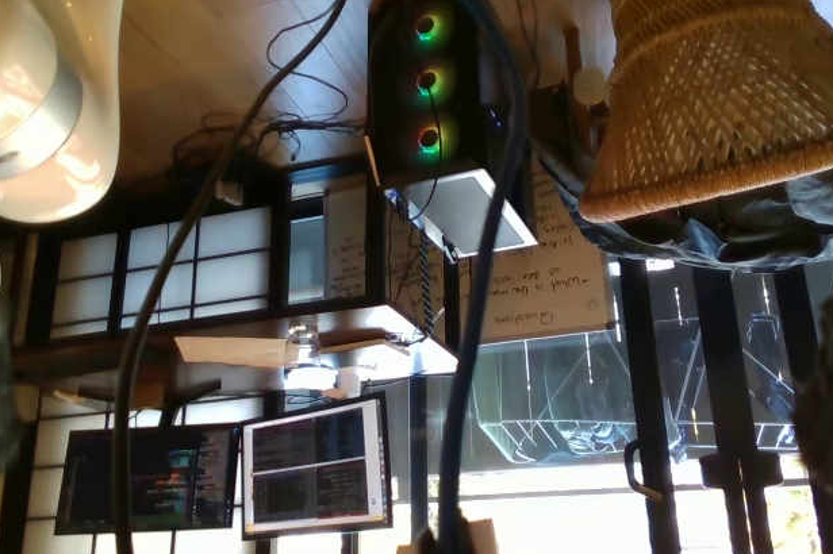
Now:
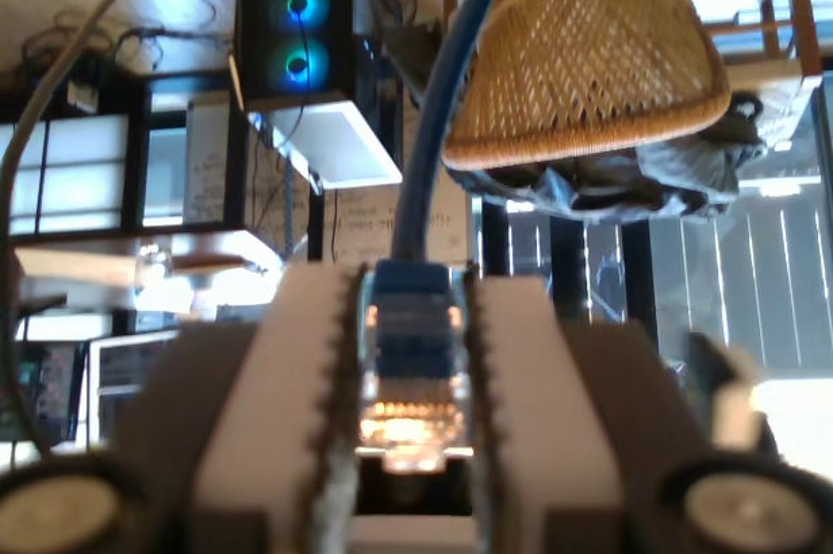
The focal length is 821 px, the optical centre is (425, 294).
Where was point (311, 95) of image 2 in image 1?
[444, 165]
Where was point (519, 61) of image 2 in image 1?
[655, 108]
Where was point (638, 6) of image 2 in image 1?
[778, 40]
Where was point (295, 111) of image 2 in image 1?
[429, 183]
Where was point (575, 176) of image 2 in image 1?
[721, 224]
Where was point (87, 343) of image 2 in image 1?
[241, 426]
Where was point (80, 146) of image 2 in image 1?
[229, 238]
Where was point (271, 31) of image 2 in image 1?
[402, 109]
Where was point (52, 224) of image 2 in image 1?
[205, 313]
